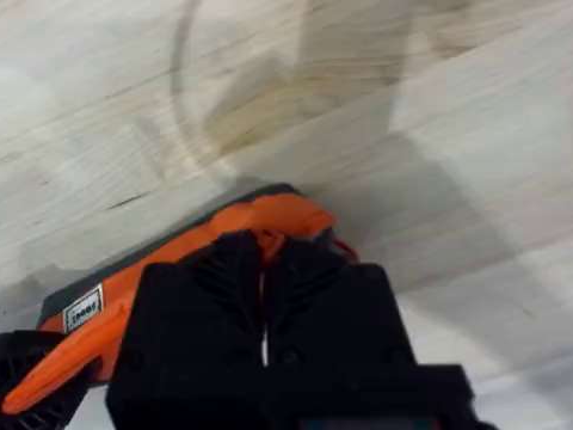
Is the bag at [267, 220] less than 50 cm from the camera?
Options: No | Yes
Yes
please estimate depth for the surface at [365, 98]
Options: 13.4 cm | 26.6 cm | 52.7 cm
26.6 cm
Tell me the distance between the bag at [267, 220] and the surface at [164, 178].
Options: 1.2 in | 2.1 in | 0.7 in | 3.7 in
3.7 in
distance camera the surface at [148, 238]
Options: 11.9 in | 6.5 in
11.9 in
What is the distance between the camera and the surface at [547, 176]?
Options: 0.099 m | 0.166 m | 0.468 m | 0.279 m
0.279 m
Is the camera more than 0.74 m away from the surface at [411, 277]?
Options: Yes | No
No
